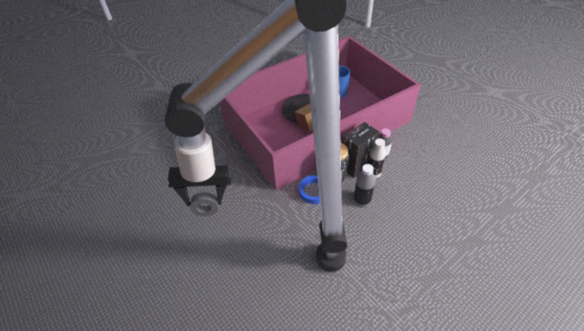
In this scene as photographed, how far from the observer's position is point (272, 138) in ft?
4.52

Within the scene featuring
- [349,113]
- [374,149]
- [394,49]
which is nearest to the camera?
[374,149]

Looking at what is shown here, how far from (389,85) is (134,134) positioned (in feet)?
3.26

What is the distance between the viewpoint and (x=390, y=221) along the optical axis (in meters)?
1.13

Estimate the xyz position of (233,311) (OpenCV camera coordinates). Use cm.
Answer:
(-15.1, 37.9, 96.5)

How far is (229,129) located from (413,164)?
0.68 meters

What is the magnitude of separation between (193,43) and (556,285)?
1738mm

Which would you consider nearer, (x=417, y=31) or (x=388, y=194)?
(x=388, y=194)

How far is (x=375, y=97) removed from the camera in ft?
4.97

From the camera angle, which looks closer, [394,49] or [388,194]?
[388,194]

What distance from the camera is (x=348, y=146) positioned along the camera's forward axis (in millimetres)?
1168

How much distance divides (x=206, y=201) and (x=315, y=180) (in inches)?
19.81

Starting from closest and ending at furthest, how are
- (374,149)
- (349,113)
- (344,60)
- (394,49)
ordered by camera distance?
(374,149) → (349,113) → (344,60) → (394,49)

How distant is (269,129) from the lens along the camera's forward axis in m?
1.41

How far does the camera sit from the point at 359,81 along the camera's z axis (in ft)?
5.16

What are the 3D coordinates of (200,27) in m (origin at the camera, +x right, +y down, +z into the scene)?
(-0.484, -0.727, 1.951)

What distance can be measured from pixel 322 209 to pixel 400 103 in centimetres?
63.3

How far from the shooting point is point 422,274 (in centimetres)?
101.4

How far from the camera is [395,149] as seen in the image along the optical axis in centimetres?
132.4

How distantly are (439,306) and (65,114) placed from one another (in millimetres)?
1528

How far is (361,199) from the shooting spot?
1.14 metres

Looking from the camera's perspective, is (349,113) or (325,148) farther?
(349,113)

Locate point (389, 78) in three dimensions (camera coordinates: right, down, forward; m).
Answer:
(0.369, -0.327, 1.405)
